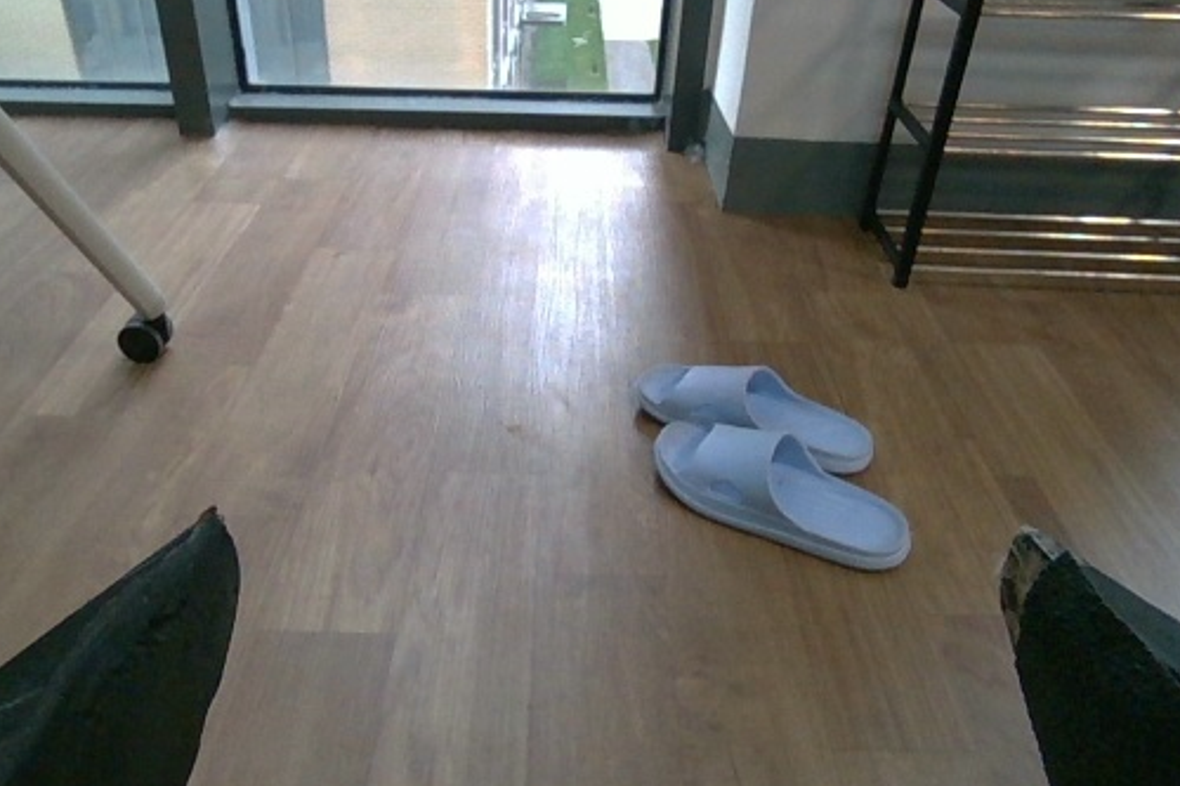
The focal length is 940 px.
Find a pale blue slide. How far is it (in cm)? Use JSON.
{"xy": [751, 480], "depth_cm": 81.2}
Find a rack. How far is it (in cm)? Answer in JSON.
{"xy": [1155, 128], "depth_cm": 127.8}
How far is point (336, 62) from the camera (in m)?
1.767
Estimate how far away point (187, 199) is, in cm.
143.2
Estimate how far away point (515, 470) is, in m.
0.875
